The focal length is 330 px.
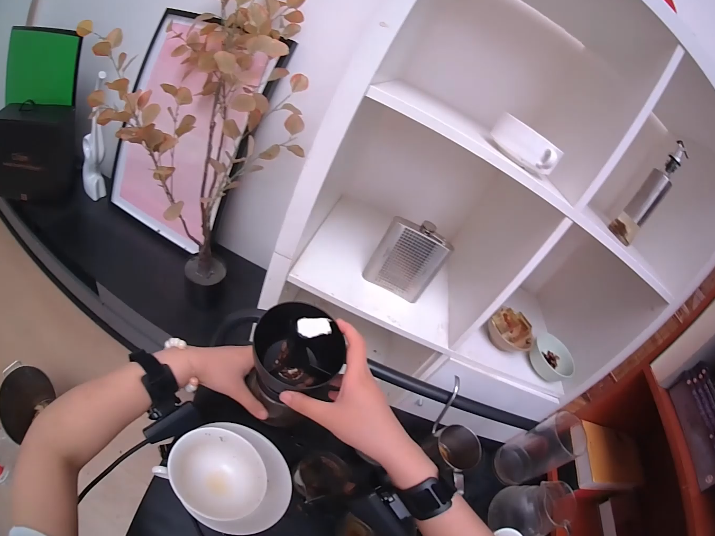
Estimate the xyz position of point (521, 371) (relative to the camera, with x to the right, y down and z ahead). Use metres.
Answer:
(0.368, 0.241, 0.649)

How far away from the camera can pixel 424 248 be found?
0.595m

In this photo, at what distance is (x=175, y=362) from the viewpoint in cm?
28.2

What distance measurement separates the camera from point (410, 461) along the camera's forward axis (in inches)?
9.22

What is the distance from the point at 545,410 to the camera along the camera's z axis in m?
0.640

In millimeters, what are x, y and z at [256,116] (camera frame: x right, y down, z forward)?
(-229, -327, 634)

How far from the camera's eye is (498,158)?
39.0 cm

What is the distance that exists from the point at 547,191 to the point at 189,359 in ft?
1.640

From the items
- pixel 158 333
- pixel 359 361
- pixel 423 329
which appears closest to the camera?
pixel 359 361

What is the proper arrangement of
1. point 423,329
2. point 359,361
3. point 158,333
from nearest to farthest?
point 359,361 → point 423,329 → point 158,333

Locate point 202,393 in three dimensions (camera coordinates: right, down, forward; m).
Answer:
(-0.254, 0.200, 0.456)

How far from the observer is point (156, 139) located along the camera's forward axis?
0.576m

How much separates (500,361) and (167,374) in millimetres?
631

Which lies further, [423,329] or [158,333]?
[158,333]

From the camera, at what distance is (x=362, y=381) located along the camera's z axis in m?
0.280

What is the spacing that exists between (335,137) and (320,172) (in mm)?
60

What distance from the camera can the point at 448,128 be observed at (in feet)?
1.266

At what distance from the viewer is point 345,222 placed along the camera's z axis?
84.1 cm

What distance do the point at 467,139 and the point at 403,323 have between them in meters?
0.359

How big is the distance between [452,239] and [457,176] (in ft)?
0.575

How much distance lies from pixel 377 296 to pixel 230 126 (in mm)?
504
